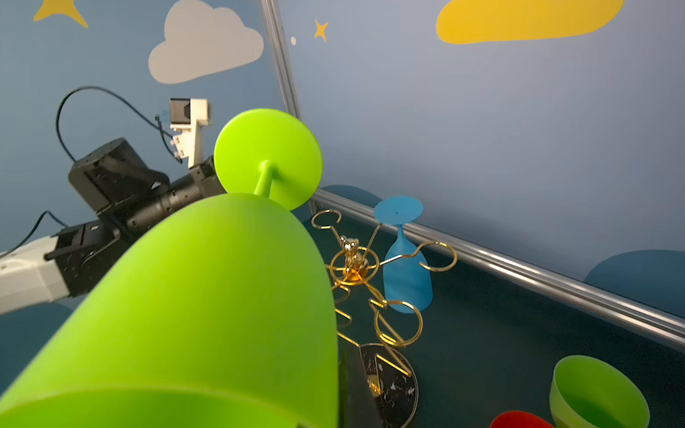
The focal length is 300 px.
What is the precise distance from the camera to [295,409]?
5.2 centimetres

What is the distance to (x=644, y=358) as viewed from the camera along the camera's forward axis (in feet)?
1.791

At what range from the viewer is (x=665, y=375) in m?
0.524

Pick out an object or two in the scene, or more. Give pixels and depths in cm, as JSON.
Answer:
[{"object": "green cup", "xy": [598, 402], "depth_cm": 41.2}]

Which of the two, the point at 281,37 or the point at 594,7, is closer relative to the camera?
the point at 594,7

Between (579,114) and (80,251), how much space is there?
0.702 m

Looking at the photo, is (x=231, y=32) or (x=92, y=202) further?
(x=231, y=32)

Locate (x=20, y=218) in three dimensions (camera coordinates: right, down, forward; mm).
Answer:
(-635, 9, 569)

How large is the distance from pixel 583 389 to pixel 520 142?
1.207ft

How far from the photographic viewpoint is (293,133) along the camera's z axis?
0.534ft

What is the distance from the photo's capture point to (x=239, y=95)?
813 millimetres

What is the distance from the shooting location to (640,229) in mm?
517

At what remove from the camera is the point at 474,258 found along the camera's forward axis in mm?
698

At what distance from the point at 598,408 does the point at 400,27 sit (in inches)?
25.40

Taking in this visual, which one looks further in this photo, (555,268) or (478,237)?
(478,237)

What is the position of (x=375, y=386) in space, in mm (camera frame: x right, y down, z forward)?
(58, 285, 560)

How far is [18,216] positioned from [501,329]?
3.201 feet

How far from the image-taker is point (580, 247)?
1.951 feet
